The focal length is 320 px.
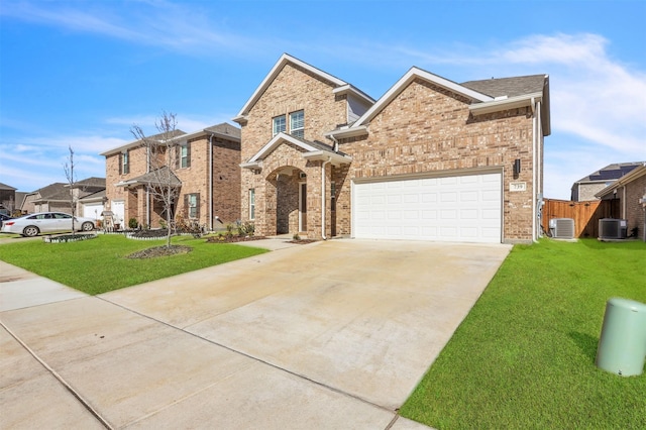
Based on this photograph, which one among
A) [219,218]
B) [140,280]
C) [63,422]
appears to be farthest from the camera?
[219,218]

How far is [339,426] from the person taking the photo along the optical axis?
8.14 feet

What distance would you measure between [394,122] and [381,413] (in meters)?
11.2

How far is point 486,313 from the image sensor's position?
178 inches

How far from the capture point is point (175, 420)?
261 centimetres

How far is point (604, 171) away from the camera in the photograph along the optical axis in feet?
112

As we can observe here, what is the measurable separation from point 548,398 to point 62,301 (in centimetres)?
775

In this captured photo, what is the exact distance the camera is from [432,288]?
5.79 m

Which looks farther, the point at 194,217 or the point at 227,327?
the point at 194,217

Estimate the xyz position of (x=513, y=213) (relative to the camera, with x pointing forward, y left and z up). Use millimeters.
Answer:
(10086, -6036, 48)

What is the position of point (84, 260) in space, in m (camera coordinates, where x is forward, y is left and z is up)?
(10.06, 7.56, -1.45)

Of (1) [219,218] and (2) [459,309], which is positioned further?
(1) [219,218]

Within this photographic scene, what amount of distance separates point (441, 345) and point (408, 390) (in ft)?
3.26

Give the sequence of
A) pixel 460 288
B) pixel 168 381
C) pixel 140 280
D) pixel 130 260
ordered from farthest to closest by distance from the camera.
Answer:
1. pixel 130 260
2. pixel 140 280
3. pixel 460 288
4. pixel 168 381

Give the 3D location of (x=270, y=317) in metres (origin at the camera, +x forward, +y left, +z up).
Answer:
(4.86, 0.81, -1.57)

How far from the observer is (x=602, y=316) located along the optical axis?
4.29 m

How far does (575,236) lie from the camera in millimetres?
15578

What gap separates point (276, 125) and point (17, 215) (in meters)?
45.0

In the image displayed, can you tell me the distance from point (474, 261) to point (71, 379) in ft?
25.0

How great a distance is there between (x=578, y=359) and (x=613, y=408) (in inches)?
30.1

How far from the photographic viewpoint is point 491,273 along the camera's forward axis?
259 inches

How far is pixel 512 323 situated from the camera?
163 inches
